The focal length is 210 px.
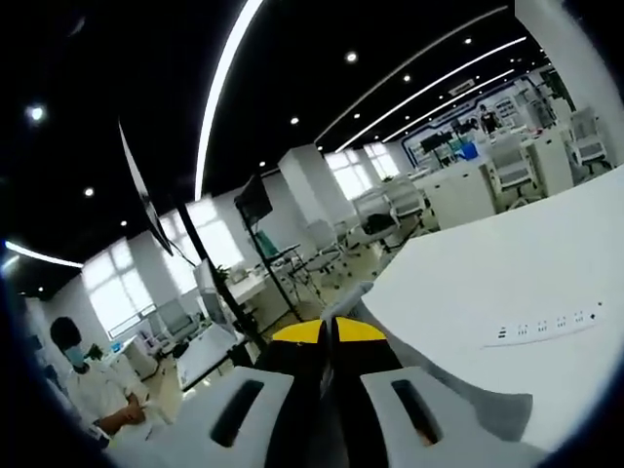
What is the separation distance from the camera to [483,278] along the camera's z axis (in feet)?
1.30

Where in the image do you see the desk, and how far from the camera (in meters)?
(487, 283), 0.369 meters

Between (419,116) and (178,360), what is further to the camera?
(419,116)

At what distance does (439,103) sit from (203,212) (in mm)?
7161

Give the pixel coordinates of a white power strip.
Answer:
(546, 326)

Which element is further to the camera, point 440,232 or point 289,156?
point 289,156

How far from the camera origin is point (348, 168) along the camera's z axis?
564.8cm

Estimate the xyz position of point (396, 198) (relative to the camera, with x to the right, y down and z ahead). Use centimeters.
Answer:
(99.0, -40.7, 266.2)

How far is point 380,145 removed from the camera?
19.261 ft

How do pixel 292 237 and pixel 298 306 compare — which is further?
pixel 292 237

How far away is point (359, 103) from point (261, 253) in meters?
3.82

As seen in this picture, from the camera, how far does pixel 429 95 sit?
4.37m

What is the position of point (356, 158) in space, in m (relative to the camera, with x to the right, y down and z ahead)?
(0.979, -2.056, 5.791)

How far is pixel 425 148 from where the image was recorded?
4.89 metres

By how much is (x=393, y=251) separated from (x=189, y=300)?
4109 mm

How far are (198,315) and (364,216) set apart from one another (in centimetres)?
357.8

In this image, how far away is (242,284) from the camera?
7.860ft

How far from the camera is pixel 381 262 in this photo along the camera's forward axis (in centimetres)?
297.6

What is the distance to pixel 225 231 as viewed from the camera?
447.2 centimetres
